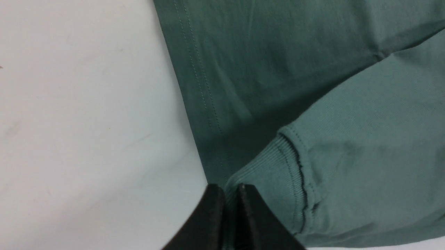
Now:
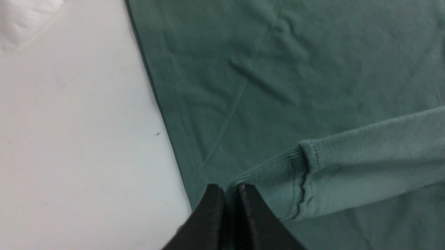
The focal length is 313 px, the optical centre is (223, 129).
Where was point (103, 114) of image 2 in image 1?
out of view
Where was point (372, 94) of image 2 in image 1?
out of view
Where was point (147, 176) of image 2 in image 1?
out of view
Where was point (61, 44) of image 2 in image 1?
out of view
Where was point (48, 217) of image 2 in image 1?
out of view
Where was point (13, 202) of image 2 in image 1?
out of view
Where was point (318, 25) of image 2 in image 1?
out of view
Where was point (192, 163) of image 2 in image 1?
out of view
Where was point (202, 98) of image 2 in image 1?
out of view
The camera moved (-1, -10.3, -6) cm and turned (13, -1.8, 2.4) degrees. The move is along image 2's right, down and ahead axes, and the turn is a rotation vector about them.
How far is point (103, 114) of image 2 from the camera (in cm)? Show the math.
In image 1: out of view, so can't triangulate
Estimated depth ≈ 31.4 cm
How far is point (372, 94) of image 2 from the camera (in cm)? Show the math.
In image 1: out of view, so can't triangulate
Estimated depth ≈ 30.8 cm
